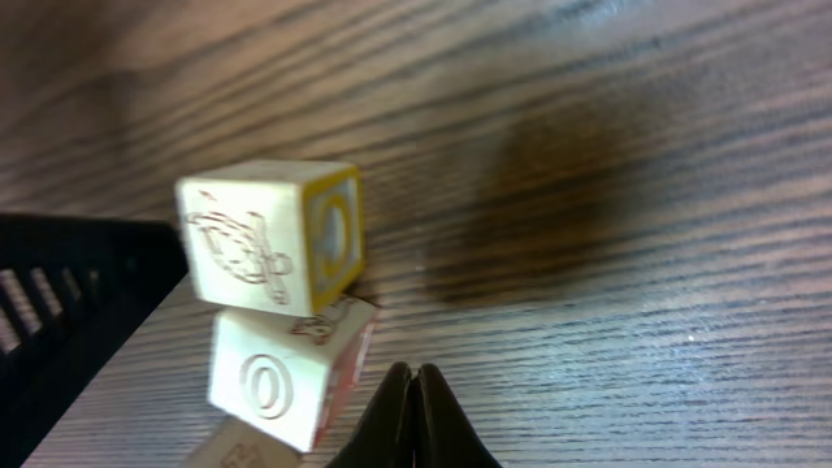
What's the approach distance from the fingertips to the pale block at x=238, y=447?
24 mm from the fingertips.

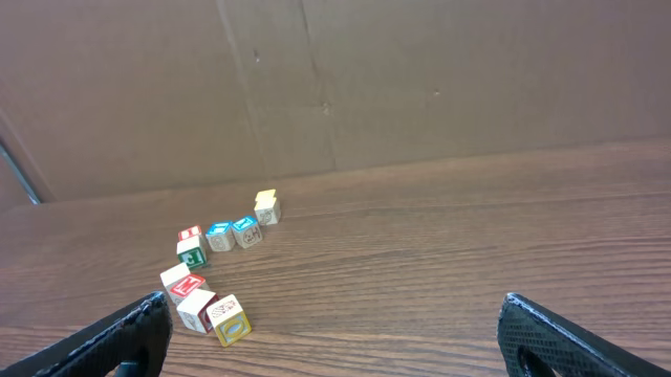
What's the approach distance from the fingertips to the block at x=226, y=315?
170 mm from the fingertips.

